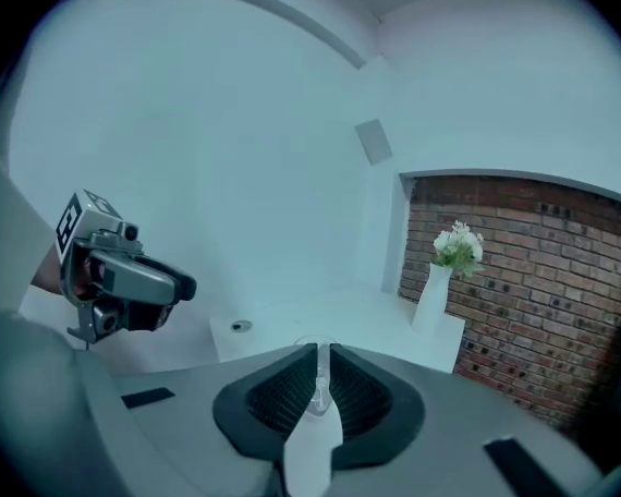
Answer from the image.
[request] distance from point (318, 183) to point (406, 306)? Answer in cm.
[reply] 68.3 centimetres
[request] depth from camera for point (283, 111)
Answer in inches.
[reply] Its depth is about 20.7 inches.
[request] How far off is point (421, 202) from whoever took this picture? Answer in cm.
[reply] Maybe 81.9 centimetres.
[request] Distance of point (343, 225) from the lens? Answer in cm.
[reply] About 80.4 centimetres.
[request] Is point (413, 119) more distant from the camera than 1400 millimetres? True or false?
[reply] False.
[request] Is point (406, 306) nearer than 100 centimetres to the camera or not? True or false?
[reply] True.
